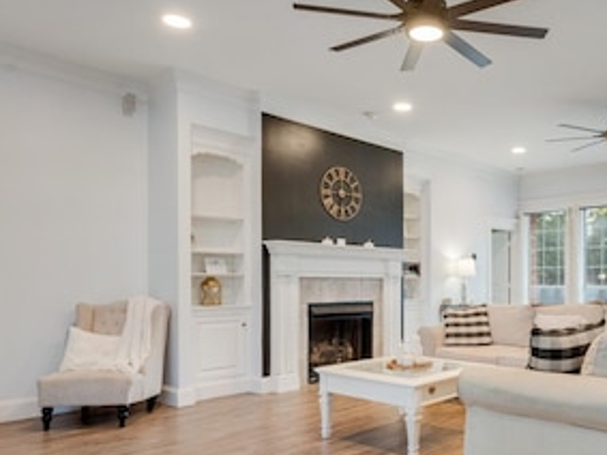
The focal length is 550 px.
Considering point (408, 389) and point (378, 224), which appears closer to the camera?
point (408, 389)

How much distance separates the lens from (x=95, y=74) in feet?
18.1

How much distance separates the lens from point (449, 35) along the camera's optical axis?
10.7 feet

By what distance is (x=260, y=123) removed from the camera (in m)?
5.72

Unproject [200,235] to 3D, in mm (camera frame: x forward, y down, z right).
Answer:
(5863, 109, -910)

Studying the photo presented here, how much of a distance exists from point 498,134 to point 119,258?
4.32 metres

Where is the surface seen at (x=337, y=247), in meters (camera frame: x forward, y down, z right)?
(5.97, 0.24, 0.43)

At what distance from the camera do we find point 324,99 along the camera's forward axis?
19.1ft

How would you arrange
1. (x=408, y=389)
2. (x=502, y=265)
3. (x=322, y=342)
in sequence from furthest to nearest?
(x=502, y=265)
(x=322, y=342)
(x=408, y=389)

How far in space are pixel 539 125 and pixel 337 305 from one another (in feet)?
10.2

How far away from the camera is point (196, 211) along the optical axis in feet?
18.9

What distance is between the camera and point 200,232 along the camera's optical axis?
5.87m

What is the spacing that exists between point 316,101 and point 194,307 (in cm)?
238

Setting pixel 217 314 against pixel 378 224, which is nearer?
pixel 217 314

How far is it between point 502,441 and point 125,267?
13.3 ft

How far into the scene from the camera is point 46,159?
17.4 ft

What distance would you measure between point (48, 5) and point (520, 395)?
3889 millimetres

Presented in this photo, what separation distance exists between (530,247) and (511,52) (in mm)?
5282

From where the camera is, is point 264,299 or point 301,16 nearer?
point 301,16

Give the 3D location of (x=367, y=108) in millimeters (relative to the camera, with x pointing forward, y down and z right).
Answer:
(5909, -1228, 748)

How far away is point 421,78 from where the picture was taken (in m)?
4.91

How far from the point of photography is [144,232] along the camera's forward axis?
5.72 metres

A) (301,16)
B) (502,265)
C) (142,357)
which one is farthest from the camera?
(502,265)
